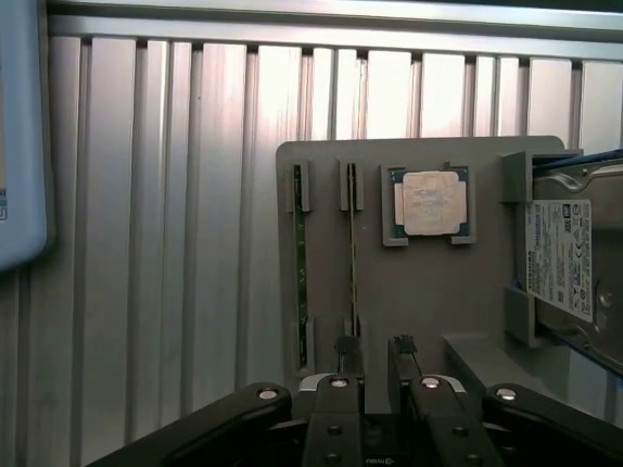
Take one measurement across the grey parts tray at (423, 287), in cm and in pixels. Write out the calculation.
Actual span ≈ 16.7 cm
Opposite edges: (281, 277), (514, 272)
Span in the image = √((514 - 281)² + (277 - 272)²) = 233 px
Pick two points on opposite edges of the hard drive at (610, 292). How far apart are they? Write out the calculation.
Actual span ≈ 9.9 cm
Opposite edges: (610, 159), (610, 368)
Span in the image = 368 - 159 = 209 px
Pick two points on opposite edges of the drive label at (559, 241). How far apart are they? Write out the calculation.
Actual span ≈ 6.1 cm
Opposite edges: (559, 200), (559, 307)
Span in the image = 307 - 200 = 107 px
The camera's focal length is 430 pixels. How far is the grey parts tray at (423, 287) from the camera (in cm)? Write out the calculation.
Depth = focal length × actual span / span in the image = 430 × 16.7 / 233 = 30.8 cm
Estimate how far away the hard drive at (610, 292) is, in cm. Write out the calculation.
Depth = focal length × actual span / span in the image = 430 × 9.9 / 209 = 20.4 cm
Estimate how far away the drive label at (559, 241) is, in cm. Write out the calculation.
Depth = focal length × actual span / span in the image = 430 × 6.1 / 107 = 24.5 cm
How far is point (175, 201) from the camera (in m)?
0.309
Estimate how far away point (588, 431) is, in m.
0.084
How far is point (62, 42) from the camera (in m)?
0.306
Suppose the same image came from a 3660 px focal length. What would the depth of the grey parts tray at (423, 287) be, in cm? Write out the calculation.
Depth = focal length × actual span / span in the image = 3660 × 16.7 / 233 = 262.3 cm
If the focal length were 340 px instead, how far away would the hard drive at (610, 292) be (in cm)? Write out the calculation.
Depth = focal length × actual span / span in the image = 340 × 9.9 / 209 = 16.1 cm
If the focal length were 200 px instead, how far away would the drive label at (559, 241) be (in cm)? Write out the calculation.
Depth = focal length × actual span / span in the image = 200 × 6.1 / 107 = 11.4 cm
